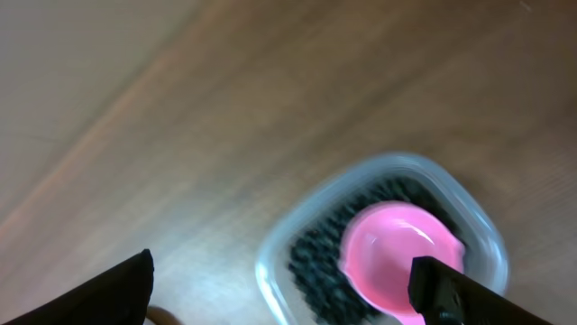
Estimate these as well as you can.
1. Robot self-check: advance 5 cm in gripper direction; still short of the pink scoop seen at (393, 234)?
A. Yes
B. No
A
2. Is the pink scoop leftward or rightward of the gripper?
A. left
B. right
B
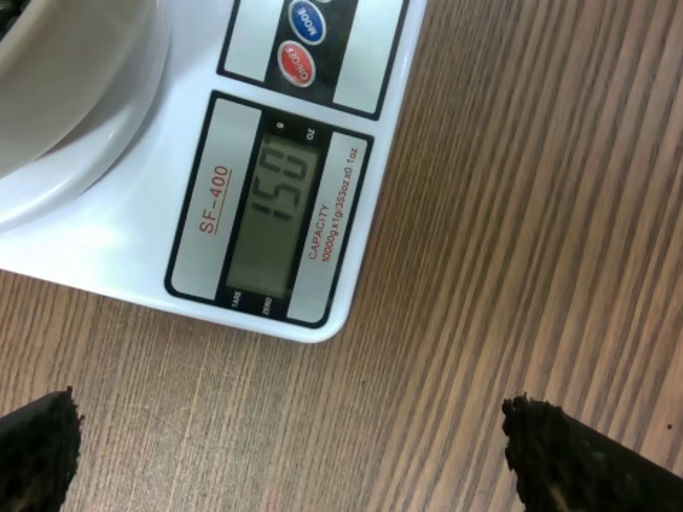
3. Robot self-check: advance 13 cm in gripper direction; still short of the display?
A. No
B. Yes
A
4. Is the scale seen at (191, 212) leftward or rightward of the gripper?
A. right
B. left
B
